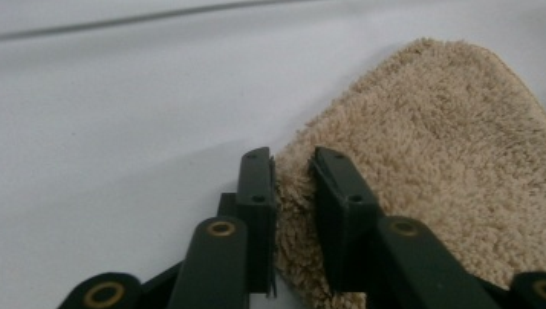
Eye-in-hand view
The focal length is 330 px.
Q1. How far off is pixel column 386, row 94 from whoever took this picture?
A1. 13.4 cm from the camera.

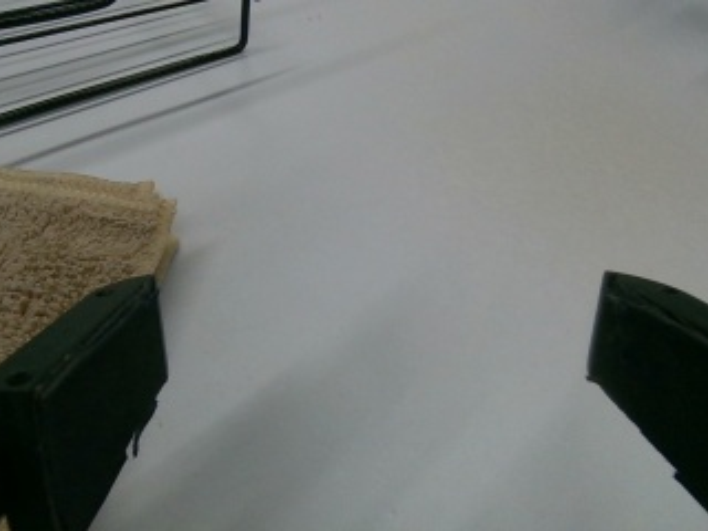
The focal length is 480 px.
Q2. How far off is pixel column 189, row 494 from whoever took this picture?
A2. 12.2 cm from the camera.

